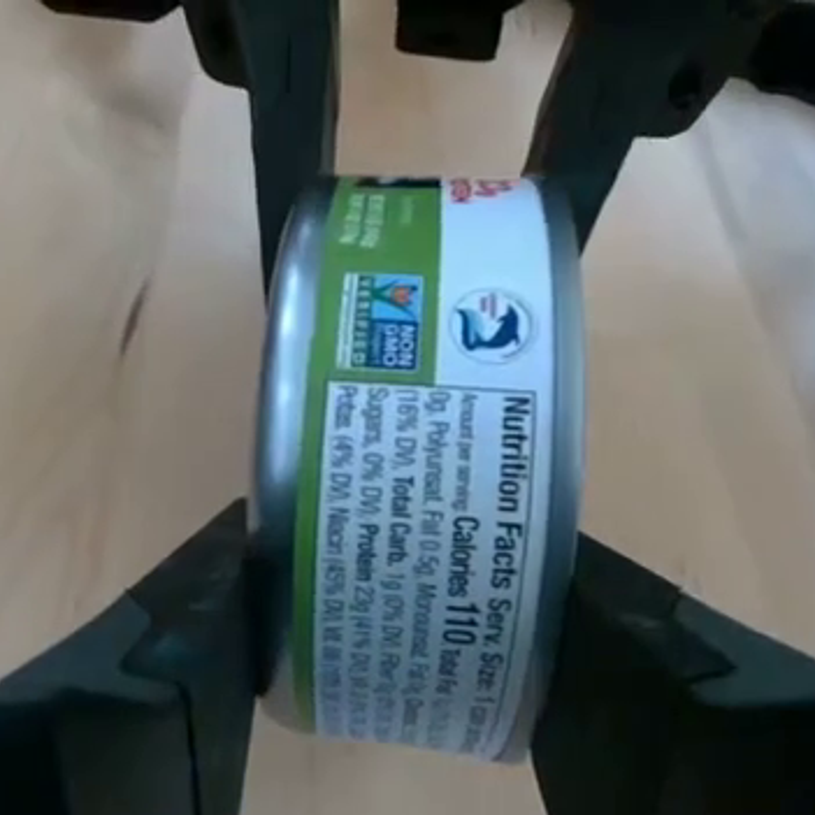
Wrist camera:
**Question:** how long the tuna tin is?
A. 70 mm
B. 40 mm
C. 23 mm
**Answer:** A

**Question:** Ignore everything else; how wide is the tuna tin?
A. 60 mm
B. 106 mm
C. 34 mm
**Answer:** C

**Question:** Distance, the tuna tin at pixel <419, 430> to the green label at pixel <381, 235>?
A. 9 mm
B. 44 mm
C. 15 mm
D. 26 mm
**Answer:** D

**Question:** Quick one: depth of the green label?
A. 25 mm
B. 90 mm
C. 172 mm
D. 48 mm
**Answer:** B

